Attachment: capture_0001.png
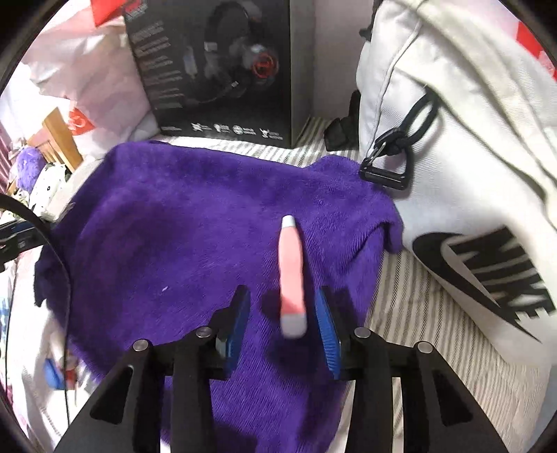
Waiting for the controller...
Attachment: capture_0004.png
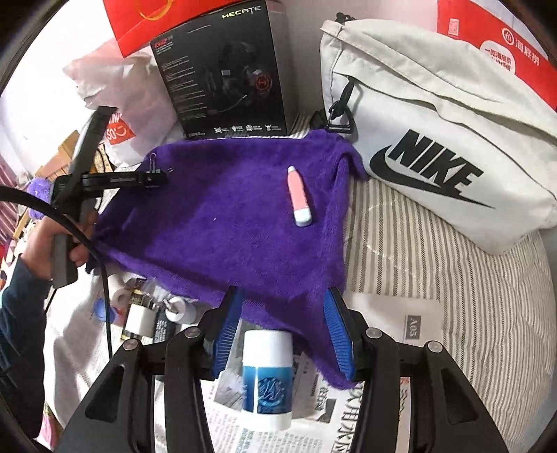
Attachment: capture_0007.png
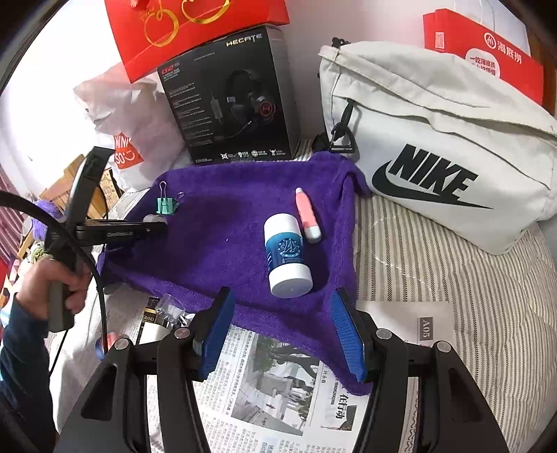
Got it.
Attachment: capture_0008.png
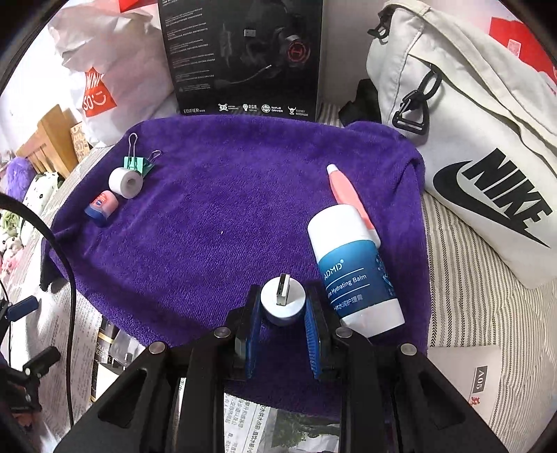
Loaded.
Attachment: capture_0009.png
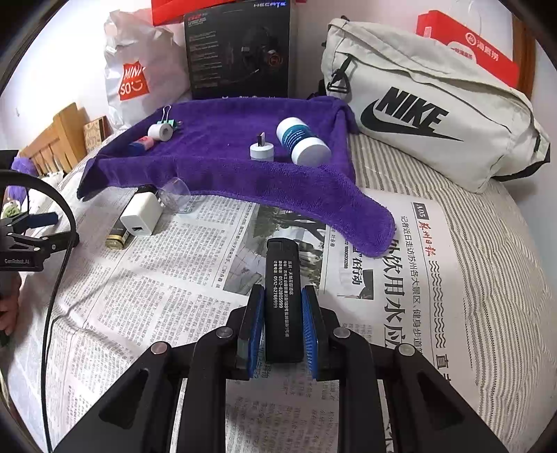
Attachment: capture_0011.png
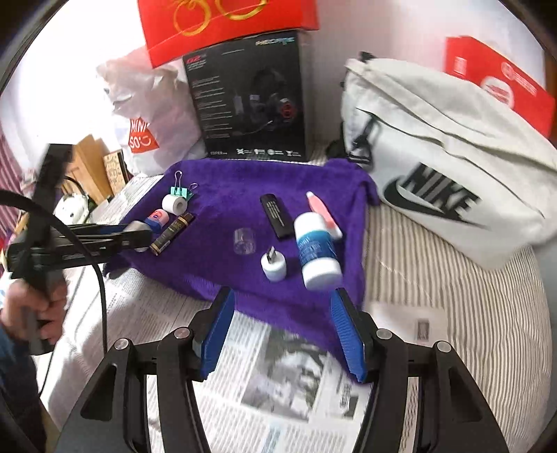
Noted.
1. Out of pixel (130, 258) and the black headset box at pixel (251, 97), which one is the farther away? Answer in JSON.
{"result": "black headset box at pixel (251, 97)"}
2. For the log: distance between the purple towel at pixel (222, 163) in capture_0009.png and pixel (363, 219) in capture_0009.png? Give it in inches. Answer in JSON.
{"result_in": 4.5}
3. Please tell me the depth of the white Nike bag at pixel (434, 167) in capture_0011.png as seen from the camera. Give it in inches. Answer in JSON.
{"result_in": 7.0}
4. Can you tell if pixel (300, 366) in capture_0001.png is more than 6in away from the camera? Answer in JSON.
{"result": false}
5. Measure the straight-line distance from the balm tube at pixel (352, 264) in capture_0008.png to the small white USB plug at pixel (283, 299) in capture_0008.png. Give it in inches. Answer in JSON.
{"result_in": 1.5}
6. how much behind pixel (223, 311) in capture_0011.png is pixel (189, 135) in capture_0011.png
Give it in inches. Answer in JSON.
{"result_in": 10.6}
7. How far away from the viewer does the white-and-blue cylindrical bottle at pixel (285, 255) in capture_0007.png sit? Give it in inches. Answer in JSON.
{"result_in": 6.9}
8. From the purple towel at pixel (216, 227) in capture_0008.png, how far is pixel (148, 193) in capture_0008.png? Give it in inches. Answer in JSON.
{"result_in": 3.7}
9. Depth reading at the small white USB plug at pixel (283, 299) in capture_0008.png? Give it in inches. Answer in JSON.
{"result_in": 4.0}
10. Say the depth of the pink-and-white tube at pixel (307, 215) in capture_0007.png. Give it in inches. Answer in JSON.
{"result_in": 9.2}
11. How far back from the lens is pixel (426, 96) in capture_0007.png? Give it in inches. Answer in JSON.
{"result_in": 6.1}
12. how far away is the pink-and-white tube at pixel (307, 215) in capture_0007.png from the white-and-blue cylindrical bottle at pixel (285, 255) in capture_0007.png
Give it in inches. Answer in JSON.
{"result_in": 2.9}
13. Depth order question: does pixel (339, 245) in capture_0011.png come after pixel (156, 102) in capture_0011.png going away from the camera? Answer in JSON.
{"result": false}
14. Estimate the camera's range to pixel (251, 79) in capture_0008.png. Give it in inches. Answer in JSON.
{"result_in": 8.2}
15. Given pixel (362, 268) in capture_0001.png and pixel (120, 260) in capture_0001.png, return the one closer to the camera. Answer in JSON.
{"result": "pixel (362, 268) in capture_0001.png"}
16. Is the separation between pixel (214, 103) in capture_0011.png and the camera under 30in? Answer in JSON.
{"result": true}
